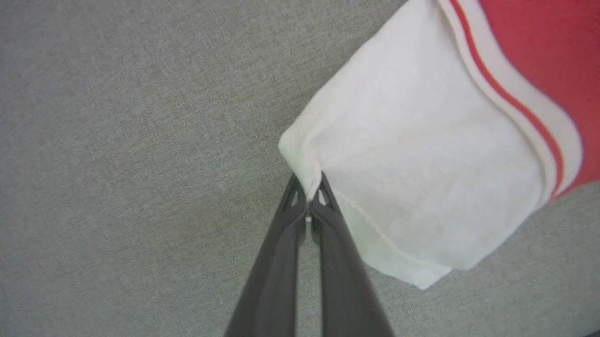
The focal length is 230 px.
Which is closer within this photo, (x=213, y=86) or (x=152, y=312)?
(x=213, y=86)

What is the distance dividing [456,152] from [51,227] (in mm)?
279

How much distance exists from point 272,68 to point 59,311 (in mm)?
249

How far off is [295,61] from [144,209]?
13.2 centimetres

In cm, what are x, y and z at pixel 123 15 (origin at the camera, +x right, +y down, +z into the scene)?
(-10.5, -8.7, 13.3)

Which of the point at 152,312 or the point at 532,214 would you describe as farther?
the point at 152,312

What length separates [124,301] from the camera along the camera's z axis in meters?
0.160

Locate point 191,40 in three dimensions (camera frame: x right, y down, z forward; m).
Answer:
(-0.061, -0.069, 0.131)

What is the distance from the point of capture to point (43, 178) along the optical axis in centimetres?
15.2

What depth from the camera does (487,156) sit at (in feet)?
0.441

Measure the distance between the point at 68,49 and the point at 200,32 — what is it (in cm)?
9.2

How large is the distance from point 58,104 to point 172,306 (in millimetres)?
156

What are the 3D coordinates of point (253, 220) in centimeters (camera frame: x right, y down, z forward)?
(-2.8, 3.7, 14.2)

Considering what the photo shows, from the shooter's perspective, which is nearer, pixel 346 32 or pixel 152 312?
pixel 346 32

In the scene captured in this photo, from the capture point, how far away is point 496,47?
0.419 ft

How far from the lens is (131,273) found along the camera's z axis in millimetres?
155

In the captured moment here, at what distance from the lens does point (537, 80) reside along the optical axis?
127 mm

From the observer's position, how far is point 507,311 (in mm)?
148

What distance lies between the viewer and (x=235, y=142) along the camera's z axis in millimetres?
136

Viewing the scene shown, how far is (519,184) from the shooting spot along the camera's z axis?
0.135m

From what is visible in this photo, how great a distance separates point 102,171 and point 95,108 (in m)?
0.040
